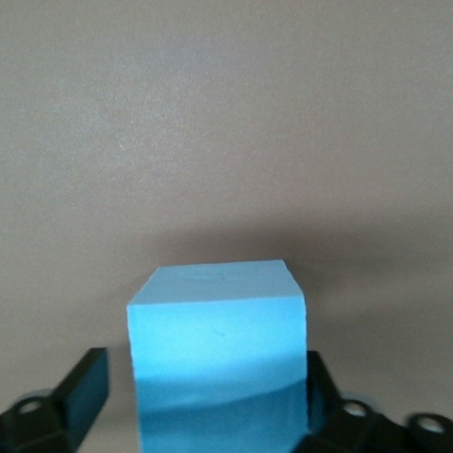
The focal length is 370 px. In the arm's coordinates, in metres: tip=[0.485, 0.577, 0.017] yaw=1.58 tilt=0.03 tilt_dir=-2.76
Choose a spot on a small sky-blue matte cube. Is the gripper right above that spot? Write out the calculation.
Small sky-blue matte cube: at (216, 354)
Spot straight below the gripper: (207, 360)
Gap right in the picture ≈ 0.005 m
Gap up in the picture ≈ 0.020 m
Picture right, in the arm's axes = (cos(yaw), sin(yaw)) = (cos(1.58), sin(1.58)) = (-0.009, 1.000)
Picture up, in the arm's axes = (-sin(yaw), cos(yaw)) = (-1.000, -0.009)
Move = gap right · picture right + gap up · picture up = 0.005 · (-0.009, 1.000) + 0.020 · (-1.000, -0.009) = (-0.020, 0.005) m
Target = tip + move = (0.485, 0.577) + (-0.020, 0.005) = (0.465, 0.582) m
Length of the move = √((-0.020)² + 0.005²) = 0.021 m
Lined up (within 0.02 m)? 0.021 ≥ 0.02, so no
